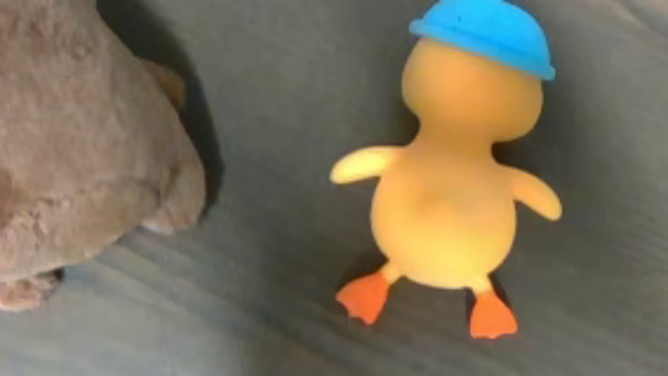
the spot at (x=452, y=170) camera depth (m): 0.25
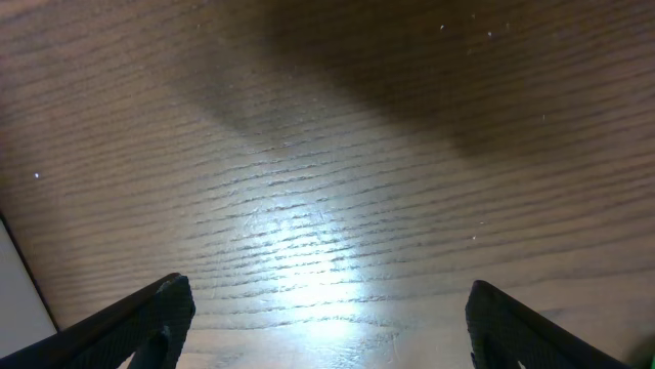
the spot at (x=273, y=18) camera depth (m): 0.13
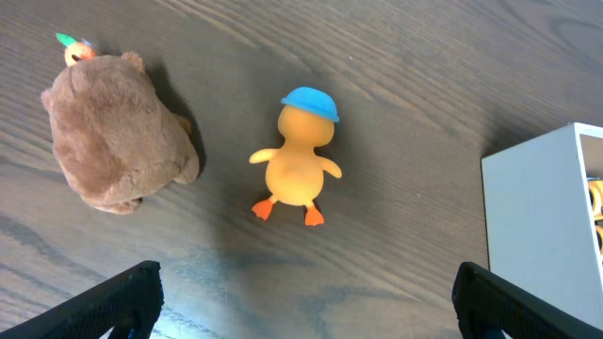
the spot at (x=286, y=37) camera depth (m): 0.33
